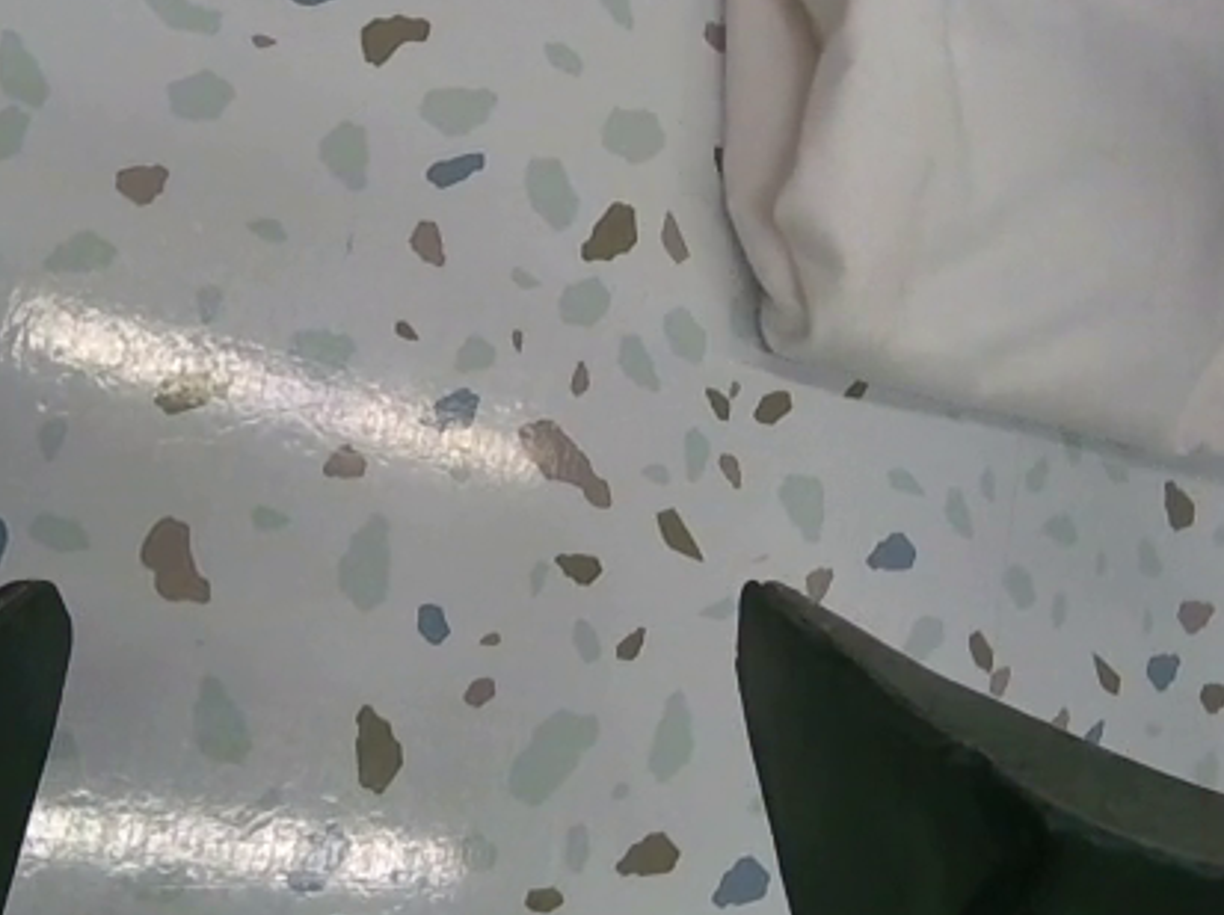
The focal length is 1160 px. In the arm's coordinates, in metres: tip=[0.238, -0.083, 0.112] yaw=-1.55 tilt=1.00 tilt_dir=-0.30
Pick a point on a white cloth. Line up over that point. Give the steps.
White cloth: at (1050, 16)
Going straight down, the gripper lands at: (195, 570)
Gap right in the picture ~ 0.262 m
Gap up in the picture ~ 0.167 m
Picture right, in the arm's axes = (cos(yaw), sin(yaw)) = (cos(-1.55), sin(-1.55)) = (0.021, -1.000)
Picture up, in the arm's axes = (-sin(yaw), cos(yaw)) = (1.000, 0.021)
Move = gap right * picture right + gap up * picture up = 0.262 * (0.021, -1.000) + 0.167 * (1.000, 0.021) = (0.173, -0.258) m
New position = tip + move = (0.238, -0.083) + (0.173, -0.258) = (0.411, -0.341) m
Distance to move = sqrt(0.173**2 + (-0.258)**2) = 0.311 m
Lined up before moving (within 0.02 m)? 0.311 >= 0.02, so no
